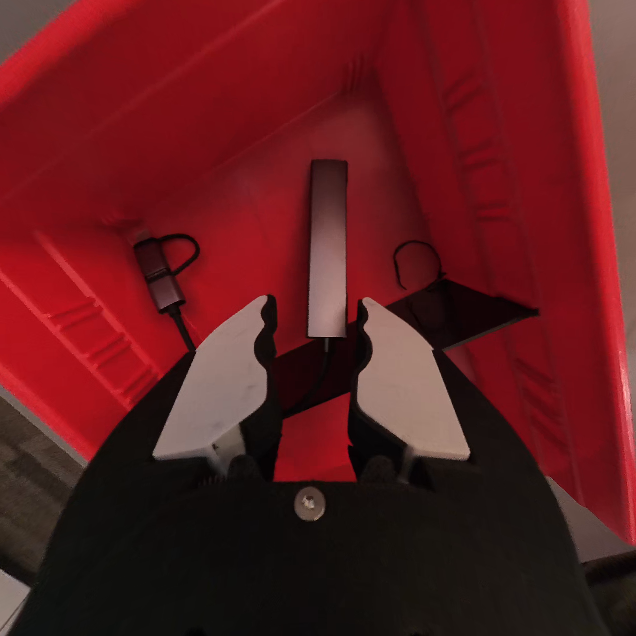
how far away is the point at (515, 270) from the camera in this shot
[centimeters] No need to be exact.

approx. 12 cm

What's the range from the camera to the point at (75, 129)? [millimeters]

approx. 86 mm

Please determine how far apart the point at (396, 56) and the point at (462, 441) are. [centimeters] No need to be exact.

approx. 16 cm

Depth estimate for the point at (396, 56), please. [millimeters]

approx. 123 mm

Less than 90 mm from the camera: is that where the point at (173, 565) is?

yes

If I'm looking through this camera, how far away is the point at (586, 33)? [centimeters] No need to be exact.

approx. 6 cm

